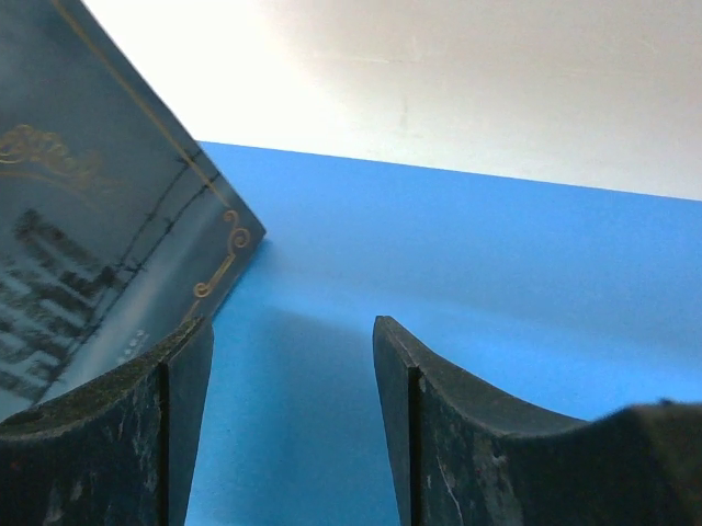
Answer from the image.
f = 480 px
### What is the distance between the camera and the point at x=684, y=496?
Roughly 3 centimeters.

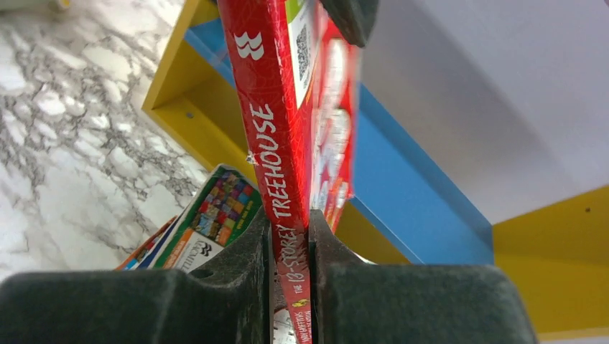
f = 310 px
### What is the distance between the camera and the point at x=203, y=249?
Roughly 20 centimeters.

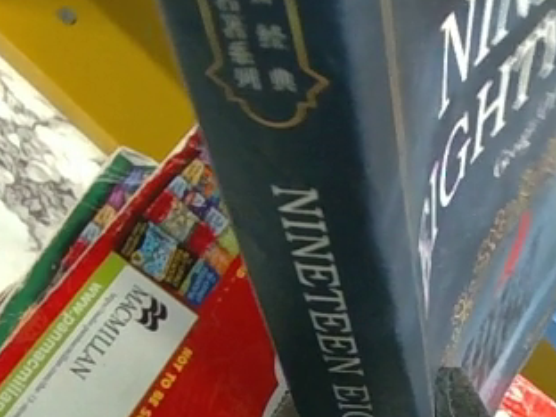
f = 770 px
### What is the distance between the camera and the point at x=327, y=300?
Roughly 8 centimeters.

